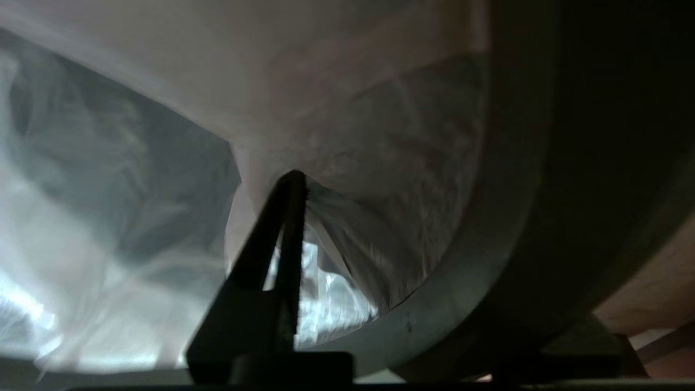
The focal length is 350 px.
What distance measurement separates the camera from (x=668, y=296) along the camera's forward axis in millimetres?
751

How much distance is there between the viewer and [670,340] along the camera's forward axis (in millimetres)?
882

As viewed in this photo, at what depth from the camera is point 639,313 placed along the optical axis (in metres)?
0.83
